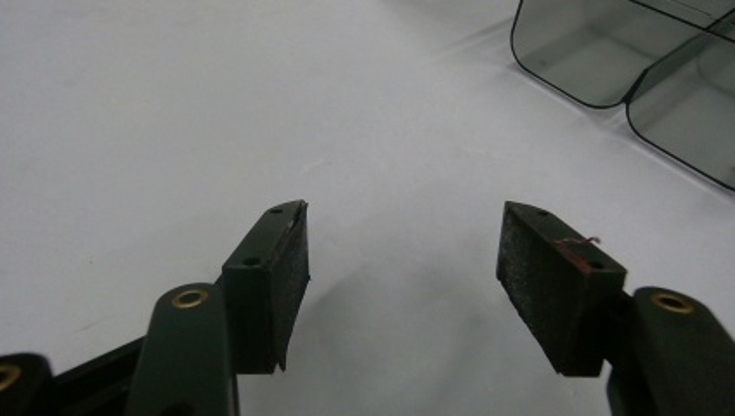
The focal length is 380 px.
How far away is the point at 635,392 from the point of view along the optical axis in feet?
0.19

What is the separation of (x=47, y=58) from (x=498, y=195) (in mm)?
226

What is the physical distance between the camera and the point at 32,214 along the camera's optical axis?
13.2 centimetres

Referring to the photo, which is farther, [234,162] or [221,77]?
[221,77]

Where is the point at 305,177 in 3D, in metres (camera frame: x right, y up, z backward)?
(-0.023, 0.012, -0.143)

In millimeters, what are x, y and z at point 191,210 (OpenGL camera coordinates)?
(-63, -1, -134)

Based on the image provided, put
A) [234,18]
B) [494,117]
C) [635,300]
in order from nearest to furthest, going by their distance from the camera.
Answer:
[635,300]
[494,117]
[234,18]

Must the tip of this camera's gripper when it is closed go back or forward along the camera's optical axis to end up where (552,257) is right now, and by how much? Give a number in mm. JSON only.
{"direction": "back", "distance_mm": 40}

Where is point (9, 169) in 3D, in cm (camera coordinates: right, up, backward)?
(-13.9, 1.5, -14.5)

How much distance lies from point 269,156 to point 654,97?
15.2 centimetres

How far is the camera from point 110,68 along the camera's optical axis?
18.4cm

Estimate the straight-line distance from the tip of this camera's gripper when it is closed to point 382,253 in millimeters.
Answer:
14

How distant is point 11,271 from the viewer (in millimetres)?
119

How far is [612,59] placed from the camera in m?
0.15

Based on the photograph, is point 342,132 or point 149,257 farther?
point 342,132

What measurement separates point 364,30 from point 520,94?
0.09m

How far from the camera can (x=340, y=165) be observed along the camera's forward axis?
0.15 meters

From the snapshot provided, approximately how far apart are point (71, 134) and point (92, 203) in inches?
1.71

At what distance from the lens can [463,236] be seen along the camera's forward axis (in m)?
0.13

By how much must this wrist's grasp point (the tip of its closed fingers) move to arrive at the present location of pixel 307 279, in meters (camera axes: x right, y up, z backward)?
(-0.028, -0.015, -0.003)

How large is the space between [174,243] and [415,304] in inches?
3.24

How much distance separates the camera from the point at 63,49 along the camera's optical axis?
0.19 m

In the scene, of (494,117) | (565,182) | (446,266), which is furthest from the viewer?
(494,117)

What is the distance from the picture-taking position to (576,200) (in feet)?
0.45

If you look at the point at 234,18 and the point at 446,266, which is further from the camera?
the point at 234,18

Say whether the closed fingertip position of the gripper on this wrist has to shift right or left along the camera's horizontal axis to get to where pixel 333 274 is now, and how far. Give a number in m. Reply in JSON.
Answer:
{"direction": "left", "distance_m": 0.020}

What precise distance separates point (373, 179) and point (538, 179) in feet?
0.21
